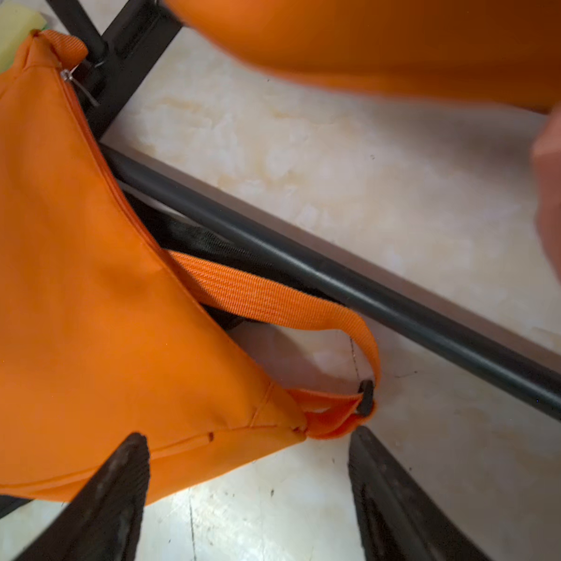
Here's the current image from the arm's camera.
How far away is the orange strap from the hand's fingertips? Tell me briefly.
The orange strap is 10.0 cm away.
